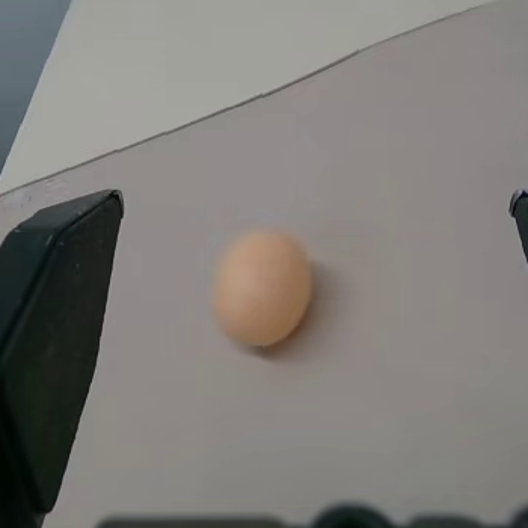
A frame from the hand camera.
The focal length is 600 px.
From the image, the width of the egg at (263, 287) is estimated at 4.7 centimetres.
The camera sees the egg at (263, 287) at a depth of 23.2 centimetres.
